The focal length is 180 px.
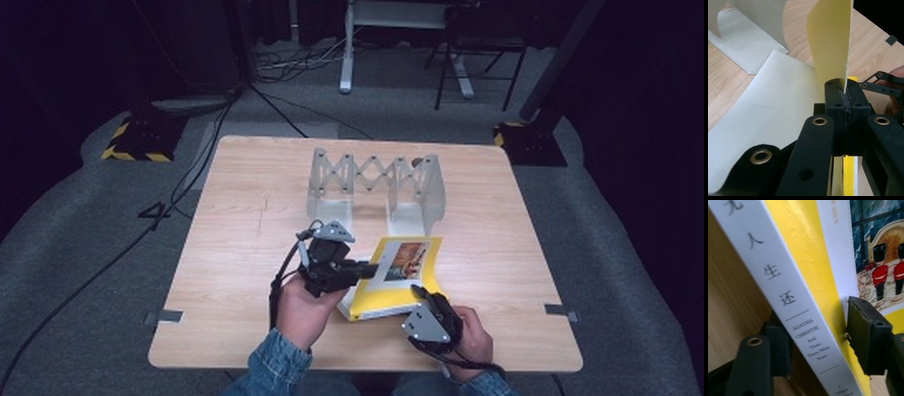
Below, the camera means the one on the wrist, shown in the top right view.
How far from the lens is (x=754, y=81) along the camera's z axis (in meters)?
0.27

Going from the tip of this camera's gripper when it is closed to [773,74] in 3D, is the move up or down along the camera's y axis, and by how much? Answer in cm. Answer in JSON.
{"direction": "up", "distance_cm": 3.2}

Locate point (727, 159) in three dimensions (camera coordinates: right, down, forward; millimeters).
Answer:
(-88, 70, 212)

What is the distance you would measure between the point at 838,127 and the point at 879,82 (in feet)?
0.54

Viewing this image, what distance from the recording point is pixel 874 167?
0.07 metres

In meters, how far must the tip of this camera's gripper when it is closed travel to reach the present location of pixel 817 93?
0.18

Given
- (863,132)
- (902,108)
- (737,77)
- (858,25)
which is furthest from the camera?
(858,25)

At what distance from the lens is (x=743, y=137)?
0.23m

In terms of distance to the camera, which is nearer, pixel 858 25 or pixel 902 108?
pixel 902 108

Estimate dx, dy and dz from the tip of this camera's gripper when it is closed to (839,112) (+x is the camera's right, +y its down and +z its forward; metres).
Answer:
(-0.002, 0.012, -0.021)

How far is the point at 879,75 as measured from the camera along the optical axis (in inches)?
8.39

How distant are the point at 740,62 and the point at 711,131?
111 mm

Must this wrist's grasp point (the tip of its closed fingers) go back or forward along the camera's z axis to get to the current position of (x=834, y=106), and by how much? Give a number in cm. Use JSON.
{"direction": "back", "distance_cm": 1.9}

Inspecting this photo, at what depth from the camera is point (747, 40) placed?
0.31m

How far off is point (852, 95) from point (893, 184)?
0.06m

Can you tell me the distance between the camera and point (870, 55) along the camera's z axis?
1.239ft

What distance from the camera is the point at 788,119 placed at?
0.25 meters

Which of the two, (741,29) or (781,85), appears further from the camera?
(741,29)

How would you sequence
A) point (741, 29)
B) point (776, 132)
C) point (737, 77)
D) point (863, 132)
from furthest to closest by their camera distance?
point (741, 29), point (737, 77), point (776, 132), point (863, 132)

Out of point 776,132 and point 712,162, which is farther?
point 776,132

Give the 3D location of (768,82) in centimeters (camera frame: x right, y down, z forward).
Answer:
(-5.6, -2.4, 27.8)

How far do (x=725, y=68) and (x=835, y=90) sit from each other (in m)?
0.21

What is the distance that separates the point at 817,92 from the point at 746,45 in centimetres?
14.0

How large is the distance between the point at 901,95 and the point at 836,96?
140mm

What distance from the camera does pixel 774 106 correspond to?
10.21 inches

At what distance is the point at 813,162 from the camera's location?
0.181 ft

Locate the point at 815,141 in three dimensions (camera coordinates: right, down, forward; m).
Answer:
(0.004, 0.016, 0.065)
